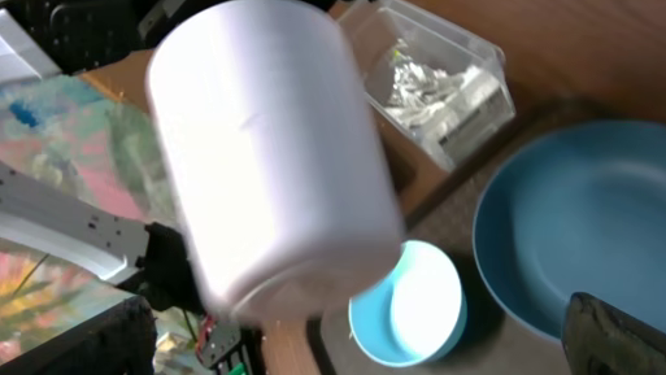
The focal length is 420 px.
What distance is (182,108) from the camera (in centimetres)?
14.4

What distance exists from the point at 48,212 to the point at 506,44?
57.5 centimetres

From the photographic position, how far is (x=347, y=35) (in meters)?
0.677

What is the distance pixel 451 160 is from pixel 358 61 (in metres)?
0.310

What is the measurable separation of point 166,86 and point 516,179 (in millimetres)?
356

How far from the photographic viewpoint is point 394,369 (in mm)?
422

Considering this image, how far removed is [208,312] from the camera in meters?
0.592

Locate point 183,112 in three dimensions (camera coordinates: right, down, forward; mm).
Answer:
(-51, -26, 144)

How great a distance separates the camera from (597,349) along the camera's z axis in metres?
0.082

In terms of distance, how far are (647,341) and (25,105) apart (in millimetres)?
1123

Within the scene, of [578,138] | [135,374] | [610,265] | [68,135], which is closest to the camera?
[135,374]

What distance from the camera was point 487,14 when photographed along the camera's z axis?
1.984 feet

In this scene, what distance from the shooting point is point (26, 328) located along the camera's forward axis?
1230 millimetres

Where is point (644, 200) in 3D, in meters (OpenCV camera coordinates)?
(0.271, 0.011, 0.353)

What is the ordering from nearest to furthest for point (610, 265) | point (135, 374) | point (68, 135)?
point (135, 374) < point (610, 265) < point (68, 135)

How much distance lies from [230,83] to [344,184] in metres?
0.049

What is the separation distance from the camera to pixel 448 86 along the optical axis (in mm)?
522

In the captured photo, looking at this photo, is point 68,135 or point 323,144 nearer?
point 323,144

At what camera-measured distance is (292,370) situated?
1.636ft

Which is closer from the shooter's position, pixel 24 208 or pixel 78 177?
pixel 24 208

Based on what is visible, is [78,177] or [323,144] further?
[78,177]

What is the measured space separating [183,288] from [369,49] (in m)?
0.463

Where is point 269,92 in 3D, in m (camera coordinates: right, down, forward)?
(-0.020, -0.030, 0.131)
